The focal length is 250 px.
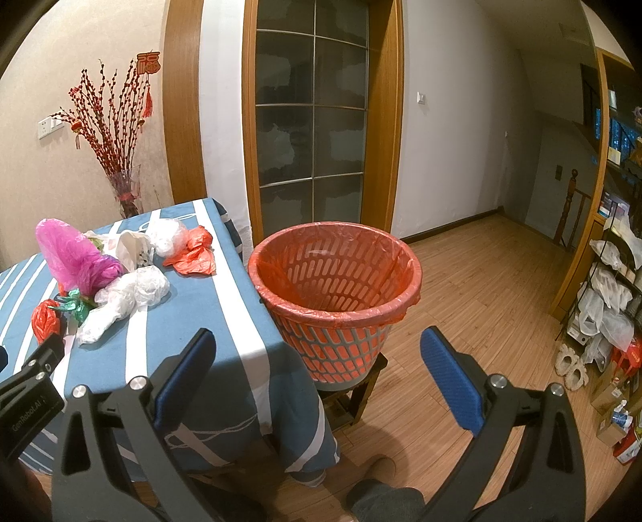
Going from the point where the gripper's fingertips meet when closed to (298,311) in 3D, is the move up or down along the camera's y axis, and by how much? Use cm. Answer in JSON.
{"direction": "down", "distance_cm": 2.3}

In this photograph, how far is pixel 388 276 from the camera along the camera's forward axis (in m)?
0.475

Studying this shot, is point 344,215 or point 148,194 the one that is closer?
point 148,194

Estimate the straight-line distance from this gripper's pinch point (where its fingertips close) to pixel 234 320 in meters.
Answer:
0.166

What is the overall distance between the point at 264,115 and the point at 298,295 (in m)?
1.192

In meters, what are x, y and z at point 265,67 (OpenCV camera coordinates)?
(-0.312, -1.122, 1.068)

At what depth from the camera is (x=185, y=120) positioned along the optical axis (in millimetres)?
805

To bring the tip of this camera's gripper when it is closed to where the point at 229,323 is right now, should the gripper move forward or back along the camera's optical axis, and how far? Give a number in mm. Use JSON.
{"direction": "forward", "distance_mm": 128}

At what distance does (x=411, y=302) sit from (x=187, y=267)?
0.328 m

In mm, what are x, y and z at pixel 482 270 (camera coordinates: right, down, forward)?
(1354, 65, 1712)

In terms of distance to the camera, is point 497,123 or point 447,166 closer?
point 447,166

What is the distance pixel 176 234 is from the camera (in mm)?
345

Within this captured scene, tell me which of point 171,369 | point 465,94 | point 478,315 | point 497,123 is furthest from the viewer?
point 497,123

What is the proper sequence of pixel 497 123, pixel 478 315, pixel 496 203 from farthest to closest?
pixel 496 203
pixel 497 123
pixel 478 315

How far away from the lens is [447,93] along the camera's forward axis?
1.470 m

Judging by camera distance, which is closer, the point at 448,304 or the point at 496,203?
the point at 448,304

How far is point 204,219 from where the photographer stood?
52.4cm

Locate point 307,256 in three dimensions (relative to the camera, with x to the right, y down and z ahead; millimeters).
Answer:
(-24, -12, 525)

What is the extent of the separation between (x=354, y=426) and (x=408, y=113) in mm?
1826

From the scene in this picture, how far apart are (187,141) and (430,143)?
1682mm

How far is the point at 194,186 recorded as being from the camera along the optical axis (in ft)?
3.190

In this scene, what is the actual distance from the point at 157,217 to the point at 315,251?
17.22 inches

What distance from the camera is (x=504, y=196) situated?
9.631ft

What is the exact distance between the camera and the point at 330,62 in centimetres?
122.1

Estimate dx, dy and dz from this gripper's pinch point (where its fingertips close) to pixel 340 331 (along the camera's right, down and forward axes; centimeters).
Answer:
(2.7, 5.3, 18.1)

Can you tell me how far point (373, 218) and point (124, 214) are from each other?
5.316 ft

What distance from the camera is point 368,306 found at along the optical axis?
1.799 feet
